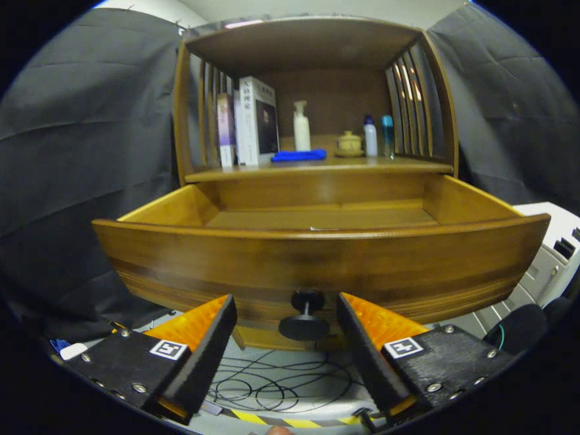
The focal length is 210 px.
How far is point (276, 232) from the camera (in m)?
0.148
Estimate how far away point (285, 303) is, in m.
0.171
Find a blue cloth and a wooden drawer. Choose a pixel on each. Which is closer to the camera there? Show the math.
Blue cloth: pixel (315, 154), depth ≈ 53.5 cm
Wooden drawer: pixel (399, 237), depth ≈ 12.8 cm
Compare the depths: 12.8 < 53.5
Answer: wooden drawer
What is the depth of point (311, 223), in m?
0.408
